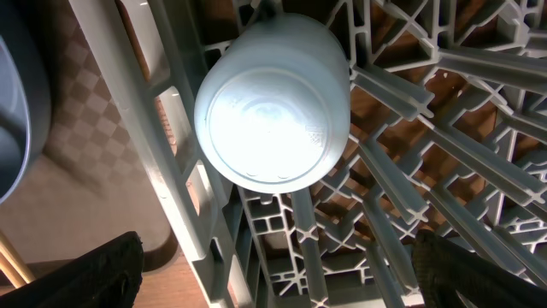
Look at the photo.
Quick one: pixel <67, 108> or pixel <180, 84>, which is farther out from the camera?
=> Pixel <67, 108>
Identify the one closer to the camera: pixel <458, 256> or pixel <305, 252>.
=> Pixel <458, 256>
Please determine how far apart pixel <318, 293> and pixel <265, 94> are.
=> 125 mm
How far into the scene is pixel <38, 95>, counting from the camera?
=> 158 mm
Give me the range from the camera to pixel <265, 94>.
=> 89 mm
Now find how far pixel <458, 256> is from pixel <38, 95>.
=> 211 mm
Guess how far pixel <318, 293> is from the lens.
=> 158 mm
